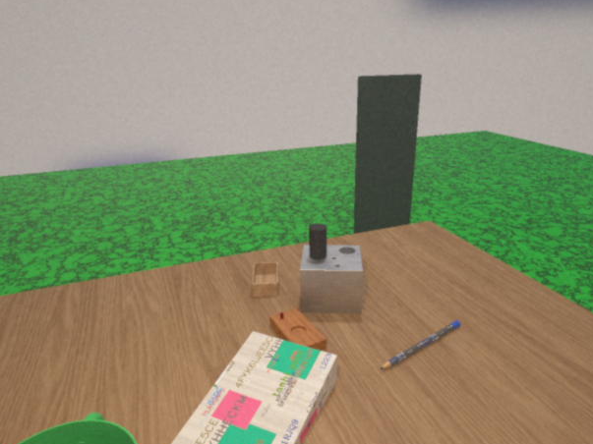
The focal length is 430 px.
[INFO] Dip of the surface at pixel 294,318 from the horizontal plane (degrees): 0 deg
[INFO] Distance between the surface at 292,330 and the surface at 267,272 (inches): 7 inches
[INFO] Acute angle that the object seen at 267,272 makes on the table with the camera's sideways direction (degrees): 87 deg
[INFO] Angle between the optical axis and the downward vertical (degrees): 68 deg
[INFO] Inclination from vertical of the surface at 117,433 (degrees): 0 deg
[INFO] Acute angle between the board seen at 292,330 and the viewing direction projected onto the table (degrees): 27 deg
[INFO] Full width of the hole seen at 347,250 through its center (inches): 1 inch
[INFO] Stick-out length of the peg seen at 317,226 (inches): 2 inches
